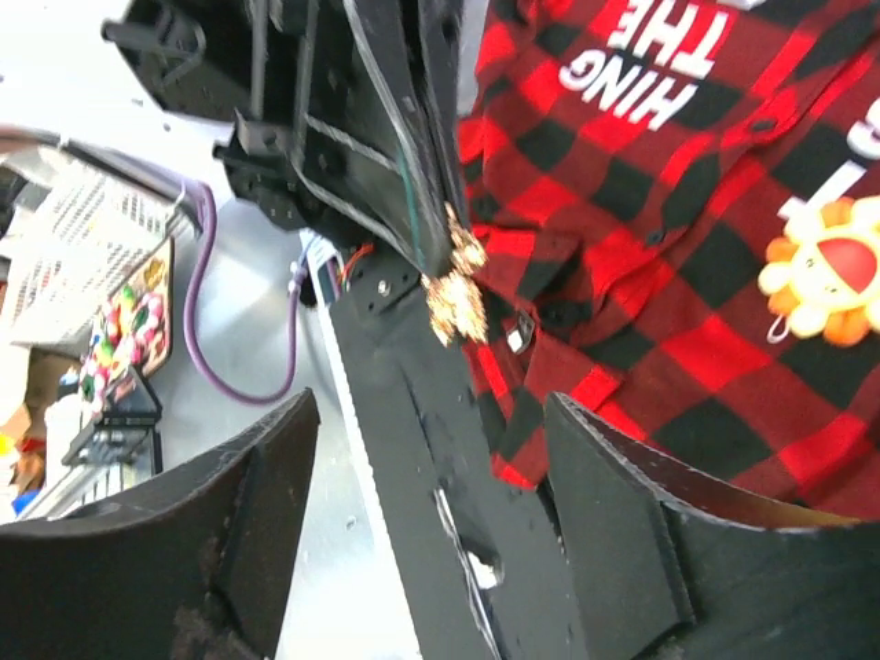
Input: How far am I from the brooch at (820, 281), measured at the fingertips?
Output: The Euclidean distance from the gripper fingertips to the brooch at (820, 281) is 21.2 centimeters.
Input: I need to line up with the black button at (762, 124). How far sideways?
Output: Measured left/right from the fingertips, the black button at (762, 124) sits 18.7 centimeters to the right.
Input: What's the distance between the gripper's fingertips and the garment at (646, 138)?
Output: Measured at the fingertips, my distance to the garment at (646, 138) is 27.8 centimeters.
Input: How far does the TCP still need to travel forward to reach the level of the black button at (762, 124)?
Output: Moving straight along its axis, the tool tip reaches the level of the black button at (762, 124) after 20.3 centimeters.
